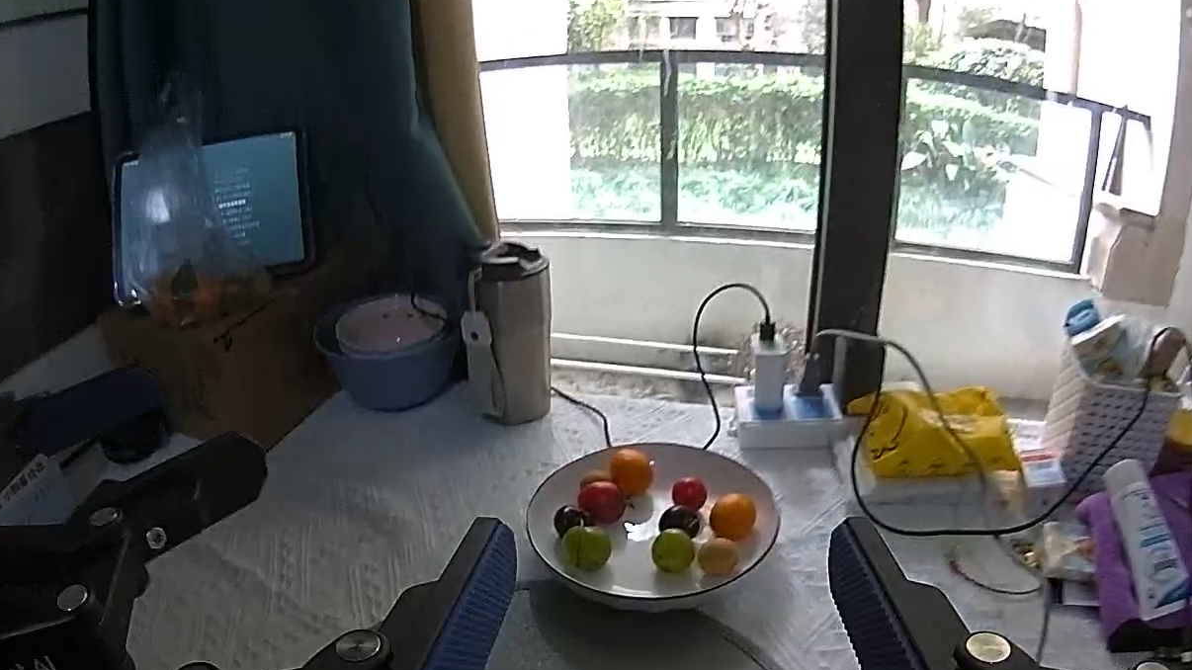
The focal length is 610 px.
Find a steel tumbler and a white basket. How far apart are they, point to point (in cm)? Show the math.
Steel tumbler: pixel (510, 336), depth ≈ 53.1 cm
White basket: pixel (1114, 402), depth ≈ 38.7 cm
Offset in the image plane ≈ 49.6 cm
Depth offset = 53.1 − 38.7 = 14.4 cm
Distance = √(offset in the image plane² + depth offset²) = √(49.6² + 14.4²) = 51.6 cm
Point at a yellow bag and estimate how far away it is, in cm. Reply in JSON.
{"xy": [938, 432], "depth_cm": 44.0}
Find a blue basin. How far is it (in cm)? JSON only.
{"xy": [390, 365], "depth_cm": 53.4}
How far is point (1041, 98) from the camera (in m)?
1.648
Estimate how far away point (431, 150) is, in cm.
49.0
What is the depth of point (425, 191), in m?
0.515
